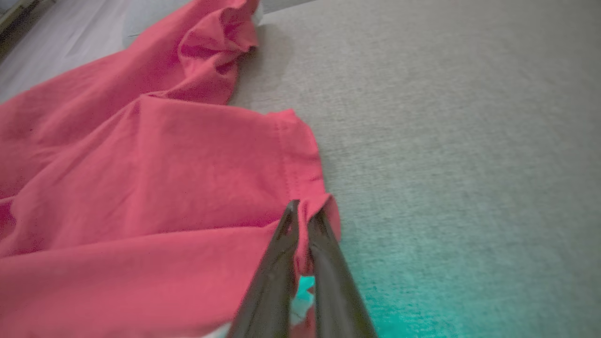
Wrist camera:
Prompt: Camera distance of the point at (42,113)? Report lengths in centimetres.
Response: Roughly 14.6 centimetres

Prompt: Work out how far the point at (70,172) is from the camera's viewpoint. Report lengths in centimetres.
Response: Roughly 12.2 centimetres

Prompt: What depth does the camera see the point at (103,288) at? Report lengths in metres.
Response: Roughly 0.102 metres

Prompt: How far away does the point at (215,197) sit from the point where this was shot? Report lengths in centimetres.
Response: Roughly 11.0 centimetres

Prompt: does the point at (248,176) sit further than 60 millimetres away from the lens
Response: Yes

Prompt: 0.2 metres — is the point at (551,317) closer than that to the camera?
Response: Yes

